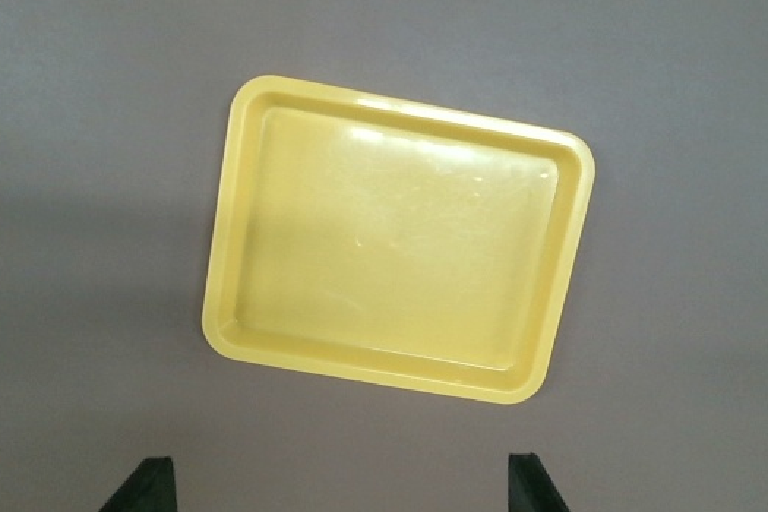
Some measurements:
**Question:** Report the horizontal and vertical correction that brings the gripper in line with the yellow tray @ [397, 236].
**Answer:** 3.2 cm right / 3.7 cm up

**Question:** Guess how far the yellow tray @ [397, 236] is from the lens.
**Answer:** 55.1 cm

